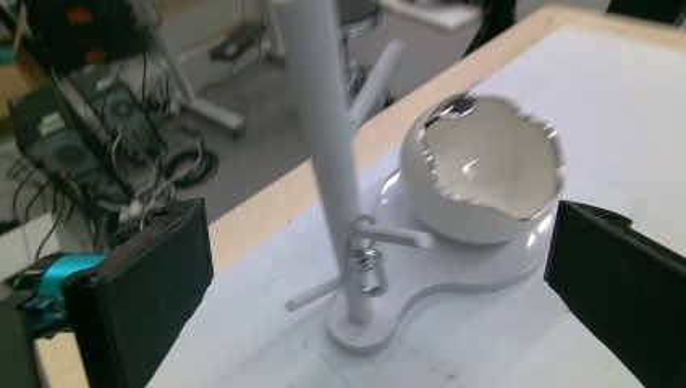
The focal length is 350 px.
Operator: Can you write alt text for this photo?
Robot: A white stand with a post and pegs sits on a table beside a round white bowl with a wavy silver rim, framed by black gripper fingers.
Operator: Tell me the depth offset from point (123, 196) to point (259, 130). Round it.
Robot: approx. 0.4 m
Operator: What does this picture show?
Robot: It shows a gripper's view of a white bowl with a silver edge resting on the base of a white pegged stand on a table, with computers and tangled cables on the floor behind.
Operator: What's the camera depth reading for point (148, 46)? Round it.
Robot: approx. 2.0 m
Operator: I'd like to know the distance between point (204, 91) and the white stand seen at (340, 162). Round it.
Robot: approx. 2.1 m
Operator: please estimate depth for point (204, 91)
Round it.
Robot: approx. 2.0 m
